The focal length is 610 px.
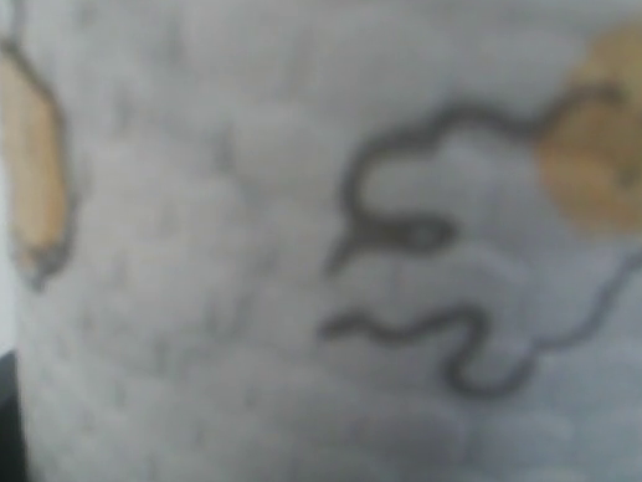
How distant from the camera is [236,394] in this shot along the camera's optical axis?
0.06 metres

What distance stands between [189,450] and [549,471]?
3.4 cm

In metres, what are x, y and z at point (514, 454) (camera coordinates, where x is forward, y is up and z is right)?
(0.060, -0.020, 0.018)

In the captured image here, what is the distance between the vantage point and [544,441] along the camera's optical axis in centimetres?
6.0

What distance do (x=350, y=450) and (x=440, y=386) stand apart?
0.01 m

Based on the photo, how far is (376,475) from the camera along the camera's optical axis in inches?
2.26

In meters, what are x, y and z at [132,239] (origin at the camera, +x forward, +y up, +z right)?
(0.055, 0.000, -0.017)

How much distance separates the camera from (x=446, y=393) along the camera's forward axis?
5.8 cm

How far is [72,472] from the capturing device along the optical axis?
6.7 cm

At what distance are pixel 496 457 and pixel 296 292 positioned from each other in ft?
0.09

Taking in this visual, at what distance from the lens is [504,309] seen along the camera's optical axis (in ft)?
0.18

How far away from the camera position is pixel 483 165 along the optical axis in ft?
0.17

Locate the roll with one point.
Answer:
(330, 239)

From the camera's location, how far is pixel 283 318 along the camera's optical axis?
5.6 centimetres
